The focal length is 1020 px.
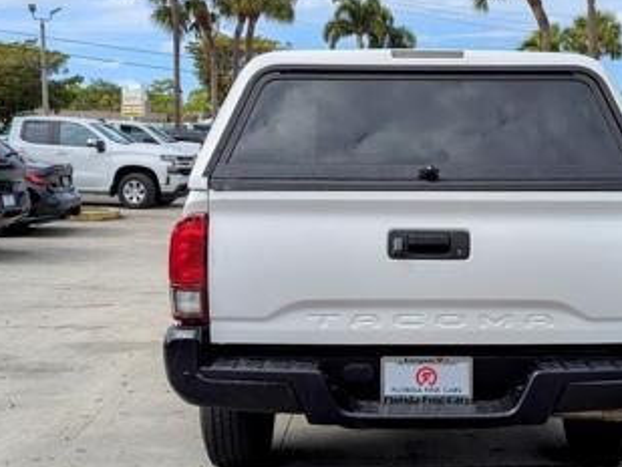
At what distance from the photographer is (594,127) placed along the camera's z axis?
13.0ft

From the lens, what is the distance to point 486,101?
4040mm

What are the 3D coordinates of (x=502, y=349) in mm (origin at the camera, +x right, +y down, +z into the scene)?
(722, 439, 3830)

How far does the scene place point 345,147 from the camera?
3.99 m

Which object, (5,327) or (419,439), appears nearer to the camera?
(419,439)

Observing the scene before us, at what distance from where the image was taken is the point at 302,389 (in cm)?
377

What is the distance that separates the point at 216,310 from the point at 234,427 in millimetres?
938

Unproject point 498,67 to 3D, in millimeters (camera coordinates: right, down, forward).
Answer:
(748, -667, 4048)

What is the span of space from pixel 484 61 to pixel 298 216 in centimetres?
100

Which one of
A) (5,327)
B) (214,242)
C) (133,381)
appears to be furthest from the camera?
(5,327)

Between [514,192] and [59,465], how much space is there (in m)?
2.67

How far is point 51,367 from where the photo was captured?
23.1 feet

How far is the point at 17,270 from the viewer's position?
11516 mm

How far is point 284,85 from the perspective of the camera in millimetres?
4153

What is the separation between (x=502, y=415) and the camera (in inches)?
146

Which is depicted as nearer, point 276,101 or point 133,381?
point 276,101

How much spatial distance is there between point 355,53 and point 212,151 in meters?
0.70

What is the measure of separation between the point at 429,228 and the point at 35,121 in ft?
56.4

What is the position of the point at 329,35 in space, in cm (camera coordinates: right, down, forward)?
(107, -1155, 5990)

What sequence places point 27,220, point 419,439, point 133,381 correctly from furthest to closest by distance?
1. point 27,220
2. point 133,381
3. point 419,439

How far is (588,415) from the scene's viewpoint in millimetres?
3915

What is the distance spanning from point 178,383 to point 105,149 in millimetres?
16638

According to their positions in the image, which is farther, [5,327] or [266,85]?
[5,327]
